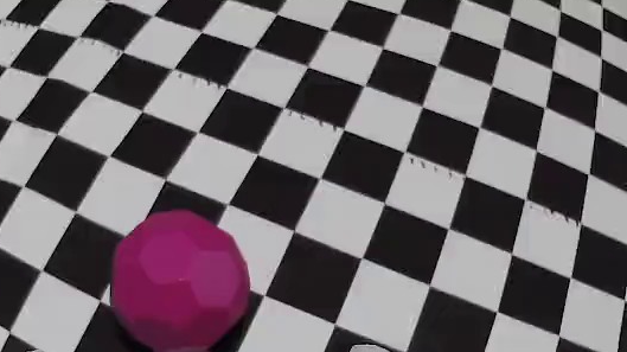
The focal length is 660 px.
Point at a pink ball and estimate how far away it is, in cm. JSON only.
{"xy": [180, 285], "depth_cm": 13.9}
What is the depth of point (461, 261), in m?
0.178
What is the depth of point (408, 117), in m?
0.199
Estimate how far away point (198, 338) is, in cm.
14.5
